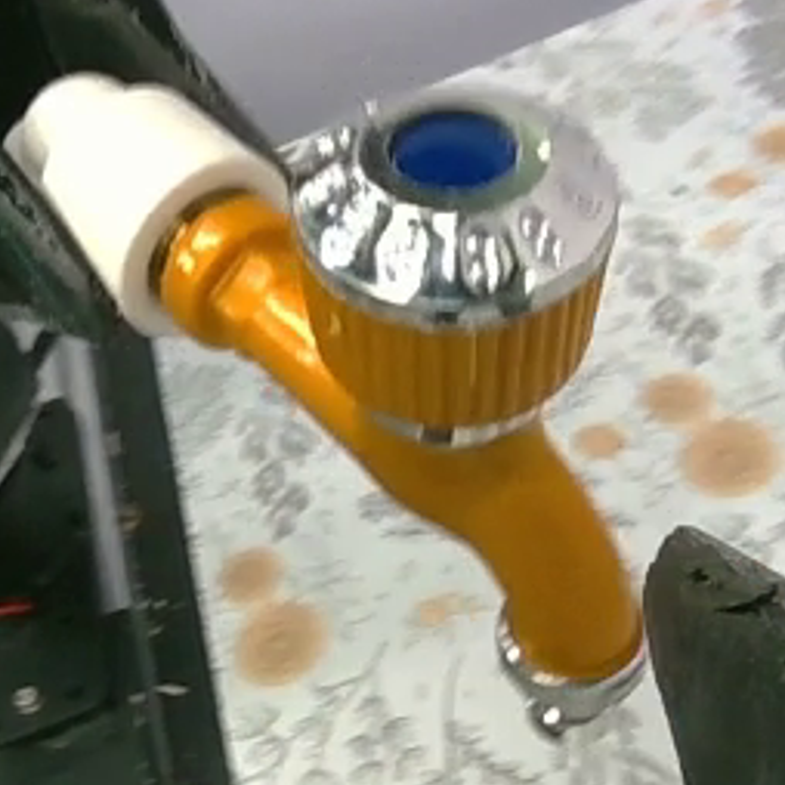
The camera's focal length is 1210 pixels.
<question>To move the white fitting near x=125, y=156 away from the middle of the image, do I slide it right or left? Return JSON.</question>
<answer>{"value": "left"}</answer>
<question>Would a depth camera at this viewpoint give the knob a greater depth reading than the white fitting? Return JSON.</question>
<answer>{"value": "no"}</answer>
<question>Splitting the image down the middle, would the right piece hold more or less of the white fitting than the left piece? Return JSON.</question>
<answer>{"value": "less"}</answer>
